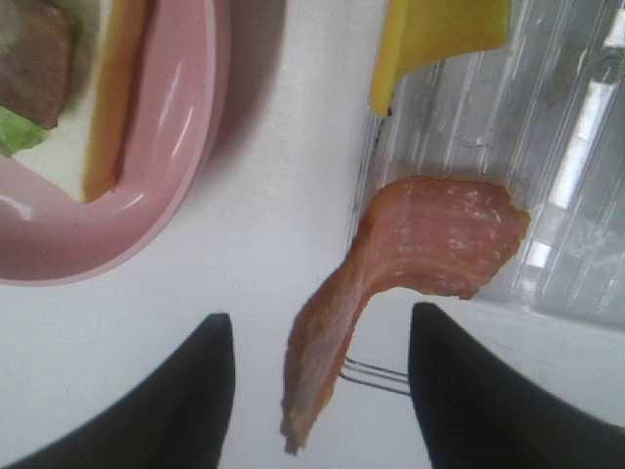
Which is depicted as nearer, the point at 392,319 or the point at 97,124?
the point at 97,124

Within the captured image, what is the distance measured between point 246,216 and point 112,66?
75mm

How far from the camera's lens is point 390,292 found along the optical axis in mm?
204

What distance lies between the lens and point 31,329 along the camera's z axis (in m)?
0.26

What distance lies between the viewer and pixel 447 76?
163 mm

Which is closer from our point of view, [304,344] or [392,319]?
[304,344]

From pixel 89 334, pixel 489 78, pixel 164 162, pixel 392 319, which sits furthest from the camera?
pixel 89 334

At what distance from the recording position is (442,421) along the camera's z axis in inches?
3.77

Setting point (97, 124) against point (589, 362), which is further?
point (589, 362)

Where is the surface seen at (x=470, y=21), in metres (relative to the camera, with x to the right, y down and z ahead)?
(0.046, -0.056, 0.143)

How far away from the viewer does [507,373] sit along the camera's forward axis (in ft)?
0.28

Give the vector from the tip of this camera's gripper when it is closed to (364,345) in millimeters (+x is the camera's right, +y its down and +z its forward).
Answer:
(23, 27, 98)

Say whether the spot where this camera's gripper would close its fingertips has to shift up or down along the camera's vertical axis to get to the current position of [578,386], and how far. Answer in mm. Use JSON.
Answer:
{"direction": "down", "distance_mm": 39}

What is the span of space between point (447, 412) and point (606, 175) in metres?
0.12

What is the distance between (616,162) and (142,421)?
163mm

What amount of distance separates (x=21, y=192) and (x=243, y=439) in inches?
6.44

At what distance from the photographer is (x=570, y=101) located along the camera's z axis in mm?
159

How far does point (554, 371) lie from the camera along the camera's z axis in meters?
0.20

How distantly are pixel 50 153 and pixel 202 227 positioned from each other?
0.06 meters

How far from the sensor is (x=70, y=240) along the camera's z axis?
0.677 ft

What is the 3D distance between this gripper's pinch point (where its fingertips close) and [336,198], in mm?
81

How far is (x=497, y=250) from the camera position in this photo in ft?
0.57

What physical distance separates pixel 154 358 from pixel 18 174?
0.11m

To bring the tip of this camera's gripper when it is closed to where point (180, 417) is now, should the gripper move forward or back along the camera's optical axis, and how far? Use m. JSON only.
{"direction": "back", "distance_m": 0.043}

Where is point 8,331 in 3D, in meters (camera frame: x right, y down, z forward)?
(-0.163, 0.062, 0.264)

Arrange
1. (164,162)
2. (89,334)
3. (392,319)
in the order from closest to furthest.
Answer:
1. (164,162)
2. (392,319)
3. (89,334)

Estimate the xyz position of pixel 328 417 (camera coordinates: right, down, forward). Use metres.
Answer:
(0.008, 0.099, 0.242)
